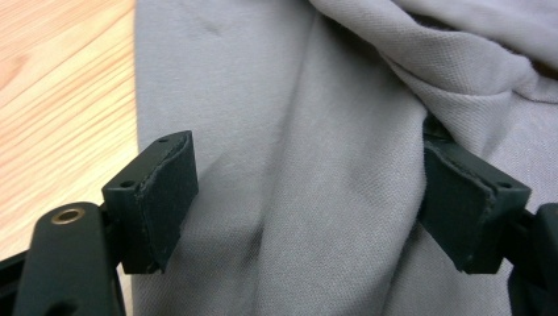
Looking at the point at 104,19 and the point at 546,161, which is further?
the point at 104,19

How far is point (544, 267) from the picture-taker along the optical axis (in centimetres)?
5.5

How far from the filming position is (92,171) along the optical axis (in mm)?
108

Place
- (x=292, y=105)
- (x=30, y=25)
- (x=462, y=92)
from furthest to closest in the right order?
(x=30, y=25) → (x=292, y=105) → (x=462, y=92)

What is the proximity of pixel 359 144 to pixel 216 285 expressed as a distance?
64 millimetres

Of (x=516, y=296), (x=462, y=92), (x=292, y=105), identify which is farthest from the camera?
(x=292, y=105)

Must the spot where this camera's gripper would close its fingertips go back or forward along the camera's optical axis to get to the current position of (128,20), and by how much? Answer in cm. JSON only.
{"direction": "forward", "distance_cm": 3.1}

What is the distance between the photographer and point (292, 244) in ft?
0.28

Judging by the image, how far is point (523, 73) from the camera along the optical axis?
100 millimetres

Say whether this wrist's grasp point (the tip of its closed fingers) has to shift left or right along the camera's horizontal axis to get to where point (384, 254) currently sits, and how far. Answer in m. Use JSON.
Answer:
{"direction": "right", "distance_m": 0.021}

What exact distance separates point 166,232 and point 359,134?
0.07 metres

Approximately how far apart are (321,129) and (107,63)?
4.10 inches

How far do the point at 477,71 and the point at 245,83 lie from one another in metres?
0.08

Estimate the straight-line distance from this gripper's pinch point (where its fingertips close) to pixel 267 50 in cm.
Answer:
5.1

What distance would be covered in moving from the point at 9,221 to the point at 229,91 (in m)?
0.09

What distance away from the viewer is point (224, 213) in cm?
9.2

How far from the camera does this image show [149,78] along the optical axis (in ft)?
0.38

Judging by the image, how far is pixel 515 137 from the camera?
106mm

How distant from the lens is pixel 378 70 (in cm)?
10.6

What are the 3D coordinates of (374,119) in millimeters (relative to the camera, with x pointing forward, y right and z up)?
(99, 33, 14)

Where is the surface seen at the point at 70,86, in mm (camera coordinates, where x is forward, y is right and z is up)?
(125, -92, 32)

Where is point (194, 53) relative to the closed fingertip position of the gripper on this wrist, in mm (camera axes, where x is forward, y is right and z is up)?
(12, -47, 47)

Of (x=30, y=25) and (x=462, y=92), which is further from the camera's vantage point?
(x=30, y=25)

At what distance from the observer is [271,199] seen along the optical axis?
94 millimetres

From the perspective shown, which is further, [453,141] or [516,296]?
[453,141]

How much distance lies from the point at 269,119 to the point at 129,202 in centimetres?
5.7

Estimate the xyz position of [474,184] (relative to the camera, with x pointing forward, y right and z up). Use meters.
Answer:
(0.068, 0.047, -0.006)
